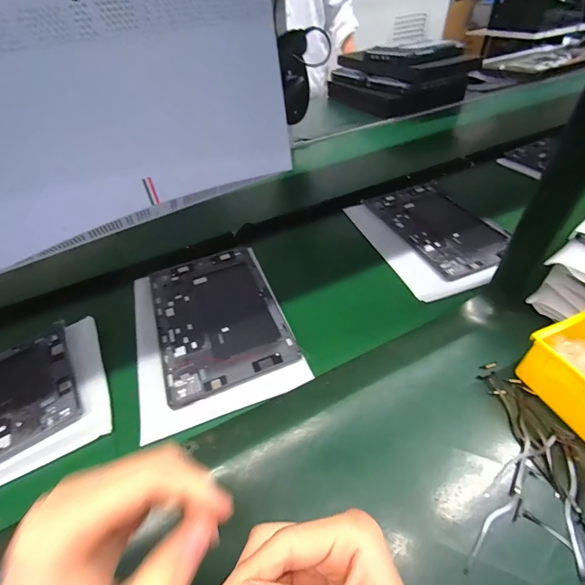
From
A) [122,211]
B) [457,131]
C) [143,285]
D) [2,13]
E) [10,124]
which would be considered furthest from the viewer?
[457,131]

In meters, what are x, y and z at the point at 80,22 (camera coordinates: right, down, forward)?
(-0.207, -0.263, 0.315)

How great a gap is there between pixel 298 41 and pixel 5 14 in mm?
494

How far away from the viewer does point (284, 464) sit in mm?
322

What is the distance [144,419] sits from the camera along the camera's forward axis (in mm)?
358

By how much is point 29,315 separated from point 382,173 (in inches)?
32.97

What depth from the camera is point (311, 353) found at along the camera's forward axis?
0.413m

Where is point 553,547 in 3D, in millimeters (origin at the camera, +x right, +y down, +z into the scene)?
(215, 210, 267)

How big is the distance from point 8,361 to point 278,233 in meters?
0.444

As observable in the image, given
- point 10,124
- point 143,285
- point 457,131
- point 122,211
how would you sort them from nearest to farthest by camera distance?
point 10,124 < point 122,211 < point 143,285 < point 457,131

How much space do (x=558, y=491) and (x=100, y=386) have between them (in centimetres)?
49.2

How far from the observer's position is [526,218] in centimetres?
35.7

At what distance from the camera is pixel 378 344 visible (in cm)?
41.1

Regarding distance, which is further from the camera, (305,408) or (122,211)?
(122,211)

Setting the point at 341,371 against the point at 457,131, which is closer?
the point at 341,371

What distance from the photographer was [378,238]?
22.53 inches

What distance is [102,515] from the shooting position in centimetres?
14.9

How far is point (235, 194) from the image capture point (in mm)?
771

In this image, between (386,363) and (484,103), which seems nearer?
(386,363)

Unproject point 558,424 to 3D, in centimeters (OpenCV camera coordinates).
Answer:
(27.1, 13.5, 33.0)

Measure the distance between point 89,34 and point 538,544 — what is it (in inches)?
24.53

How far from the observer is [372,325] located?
43.6 cm

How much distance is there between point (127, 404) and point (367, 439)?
0.275 m
